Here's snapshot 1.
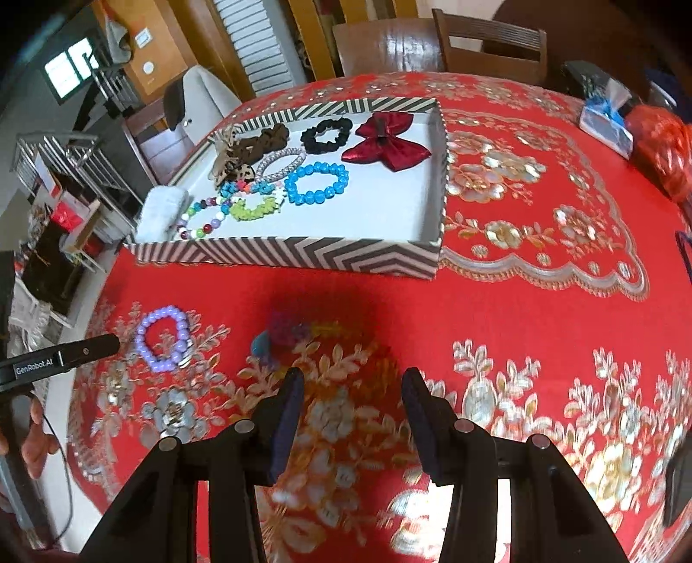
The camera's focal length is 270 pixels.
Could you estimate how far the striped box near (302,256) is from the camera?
169 mm
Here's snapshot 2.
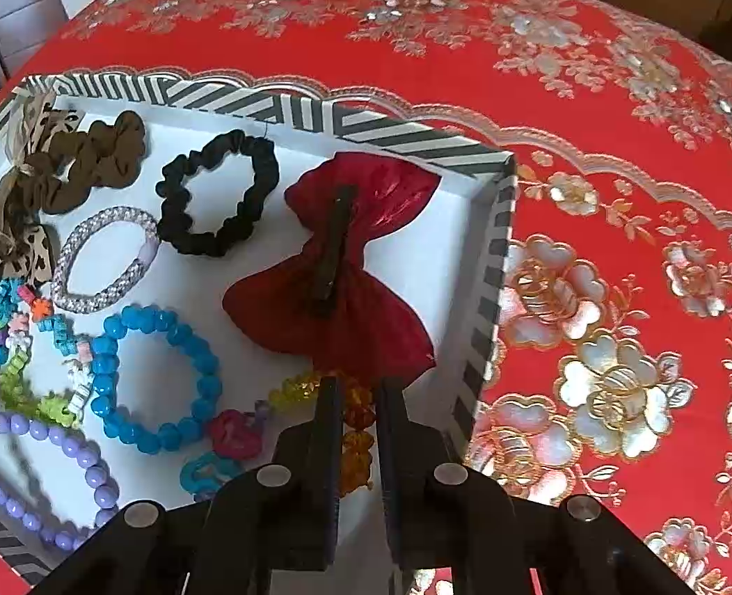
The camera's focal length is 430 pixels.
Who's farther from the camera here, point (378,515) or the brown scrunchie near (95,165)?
the brown scrunchie near (95,165)
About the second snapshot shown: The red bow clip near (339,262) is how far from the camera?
160 mm
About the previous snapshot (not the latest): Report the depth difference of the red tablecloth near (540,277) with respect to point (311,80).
-722 mm
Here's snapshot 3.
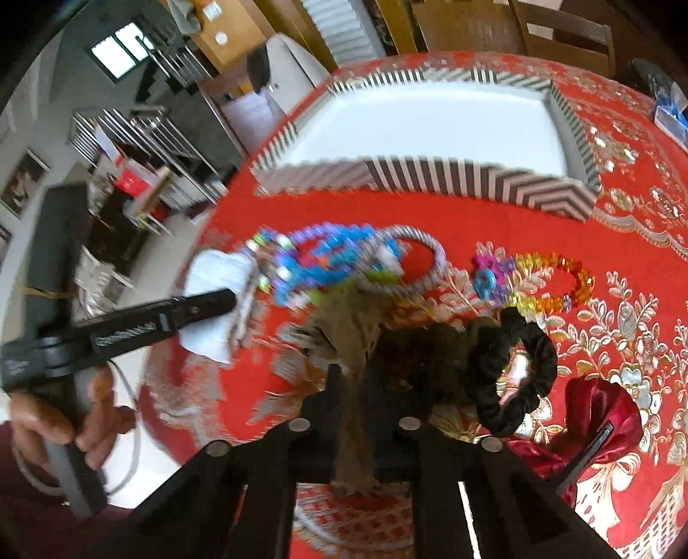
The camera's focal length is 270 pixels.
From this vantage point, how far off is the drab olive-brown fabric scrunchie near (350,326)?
143 mm
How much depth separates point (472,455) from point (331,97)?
257 mm
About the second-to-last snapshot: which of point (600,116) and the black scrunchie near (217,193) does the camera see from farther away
point (600,116)
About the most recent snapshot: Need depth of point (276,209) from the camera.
263 mm
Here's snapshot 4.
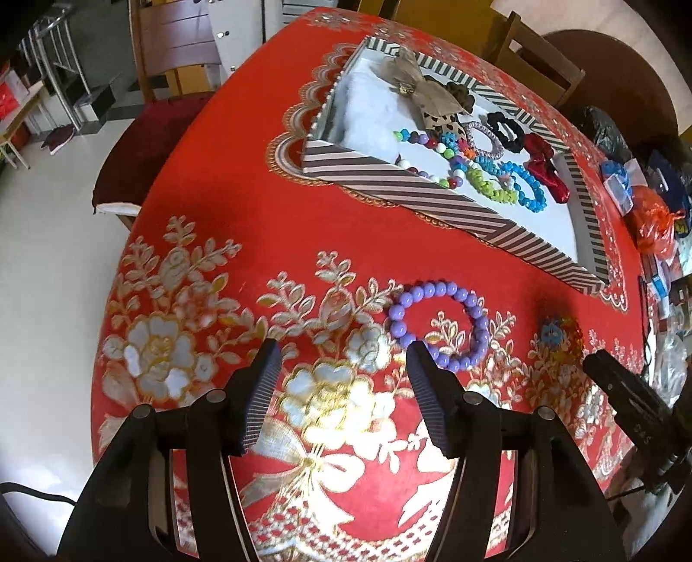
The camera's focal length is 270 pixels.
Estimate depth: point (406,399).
146 mm
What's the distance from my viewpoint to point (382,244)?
172 mm
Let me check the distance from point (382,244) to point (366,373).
82 mm
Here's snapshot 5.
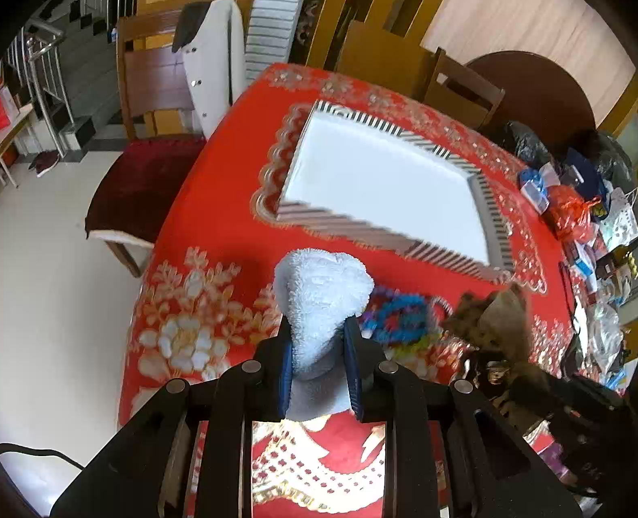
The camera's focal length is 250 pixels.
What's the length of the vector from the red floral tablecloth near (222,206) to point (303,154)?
132 mm
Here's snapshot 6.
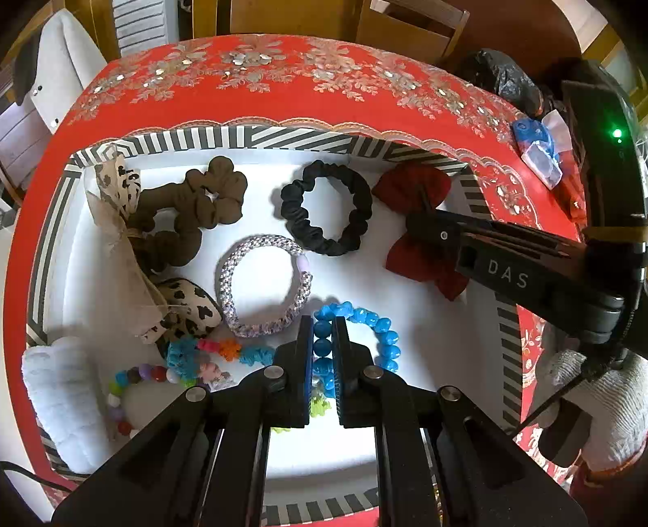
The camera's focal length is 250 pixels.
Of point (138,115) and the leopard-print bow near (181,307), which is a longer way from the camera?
point (138,115)
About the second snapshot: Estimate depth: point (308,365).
162 mm
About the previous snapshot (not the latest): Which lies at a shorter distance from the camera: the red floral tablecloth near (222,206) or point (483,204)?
the red floral tablecloth near (222,206)
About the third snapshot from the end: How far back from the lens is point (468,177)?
207 mm
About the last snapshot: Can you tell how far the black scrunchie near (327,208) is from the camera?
170 mm
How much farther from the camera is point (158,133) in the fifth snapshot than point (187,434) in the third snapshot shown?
822 mm
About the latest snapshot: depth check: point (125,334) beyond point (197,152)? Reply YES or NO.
NO
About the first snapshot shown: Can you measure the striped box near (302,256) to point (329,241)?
29 mm
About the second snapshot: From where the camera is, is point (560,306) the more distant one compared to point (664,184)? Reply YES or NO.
NO
